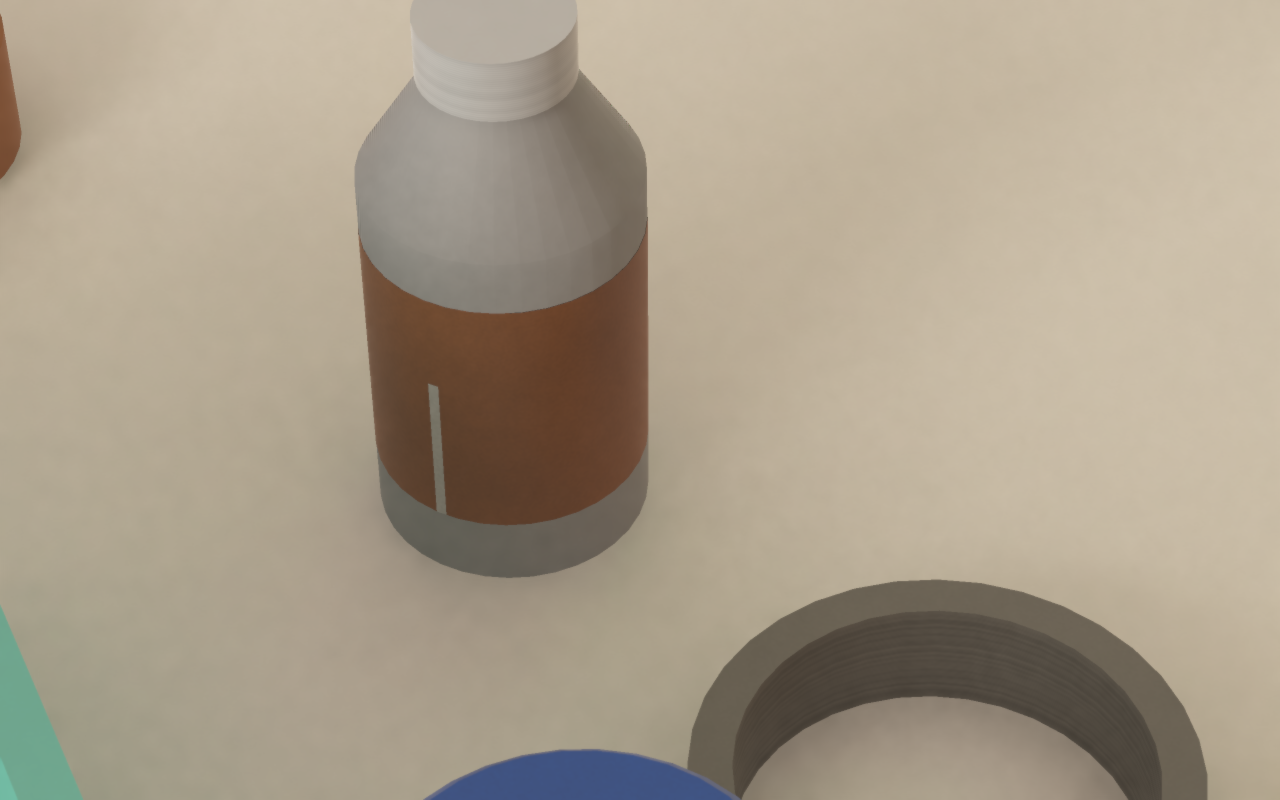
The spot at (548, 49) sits 22.7 inches from the camera.
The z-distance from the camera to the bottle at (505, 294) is 23.4 inches.
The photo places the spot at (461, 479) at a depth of 24.8 inches.
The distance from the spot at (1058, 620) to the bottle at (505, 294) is 4.7 inches.
